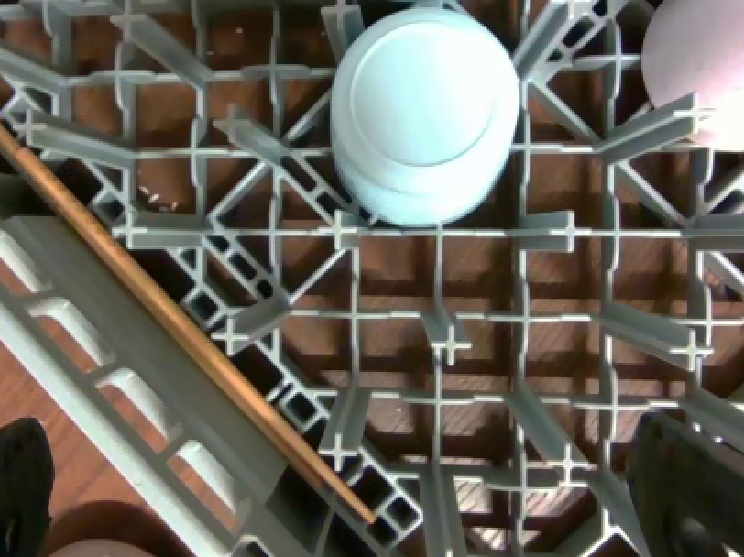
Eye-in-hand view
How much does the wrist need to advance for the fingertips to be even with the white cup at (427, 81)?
11.2 cm
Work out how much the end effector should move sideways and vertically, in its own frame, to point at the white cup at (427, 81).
right: 3.0 cm, then up: 4.3 cm
